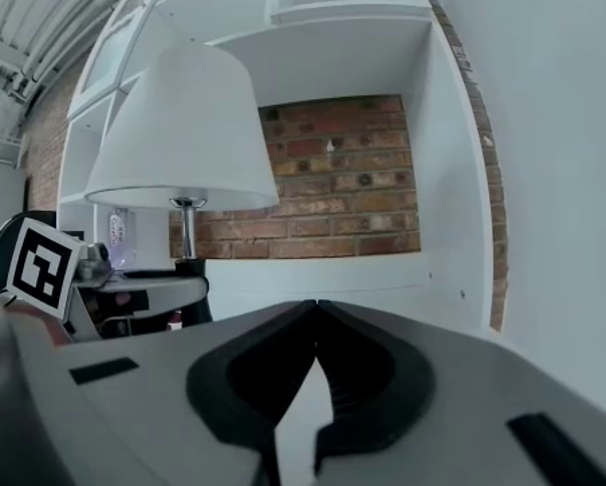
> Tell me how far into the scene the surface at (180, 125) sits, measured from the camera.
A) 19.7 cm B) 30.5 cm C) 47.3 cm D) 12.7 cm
D)
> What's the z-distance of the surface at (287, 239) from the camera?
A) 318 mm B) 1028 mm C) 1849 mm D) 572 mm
D)
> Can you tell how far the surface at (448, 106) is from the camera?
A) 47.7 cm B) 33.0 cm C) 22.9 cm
C)
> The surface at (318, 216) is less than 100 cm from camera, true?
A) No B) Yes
B)
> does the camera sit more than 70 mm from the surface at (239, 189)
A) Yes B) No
A)
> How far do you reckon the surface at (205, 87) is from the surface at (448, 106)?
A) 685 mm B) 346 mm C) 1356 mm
B)
